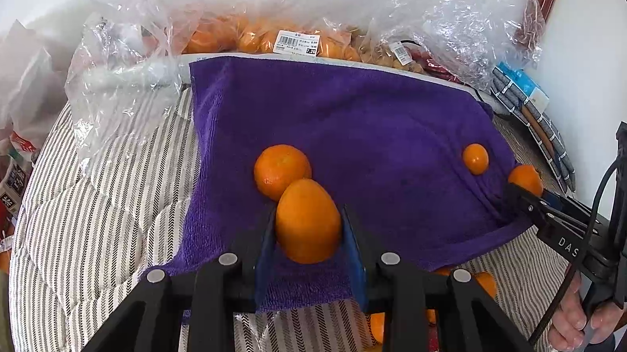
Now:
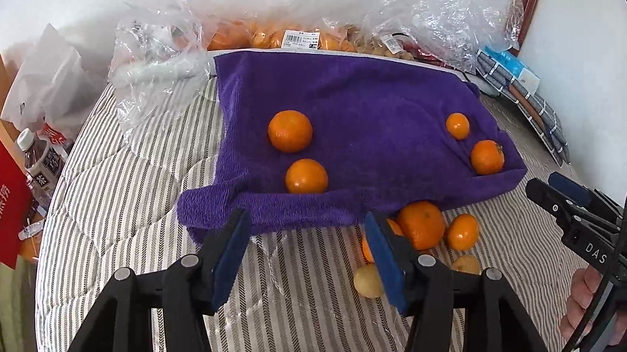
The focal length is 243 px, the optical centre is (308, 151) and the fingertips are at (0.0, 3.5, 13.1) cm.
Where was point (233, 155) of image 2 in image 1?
[209, 201]
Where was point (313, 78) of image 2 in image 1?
[310, 93]
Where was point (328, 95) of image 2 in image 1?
[328, 115]
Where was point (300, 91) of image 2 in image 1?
[294, 110]
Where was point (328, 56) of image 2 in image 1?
[330, 67]
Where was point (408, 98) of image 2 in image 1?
[419, 121]
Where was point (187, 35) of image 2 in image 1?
[157, 36]
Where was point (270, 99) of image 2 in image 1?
[256, 122]
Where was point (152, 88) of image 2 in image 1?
[115, 100]
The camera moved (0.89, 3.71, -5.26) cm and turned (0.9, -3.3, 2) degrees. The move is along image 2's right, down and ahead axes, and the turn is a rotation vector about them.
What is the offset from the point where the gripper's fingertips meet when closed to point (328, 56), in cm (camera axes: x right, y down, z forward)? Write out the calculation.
Match in image 1: (330, 67)
Lens distortion: too large to triangulate
Depth: about 30.1 cm
Right of the camera: about 2.6 cm
Down from the camera: about -12.4 cm
From the fingertips = (right, down, depth) - fingertips = (2.6, -12.4, 30.1) - (0.0, 3.5, 13.1) = (2.6, -15.9, 17.0) cm
Between the fingers? no
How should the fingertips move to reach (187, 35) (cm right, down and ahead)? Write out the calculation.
Match in image 1: (157, 36)
Lens distortion: too large to triangulate
Depth: about 23.6 cm
Right of the camera: about -14.1 cm
Down from the camera: about -13.6 cm
From the fingertips = (right, down, depth) - fingertips = (-14.1, -13.6, 23.6) - (0.0, 3.5, 13.1) = (-14.1, -17.1, 10.5) cm
Between the fingers? no
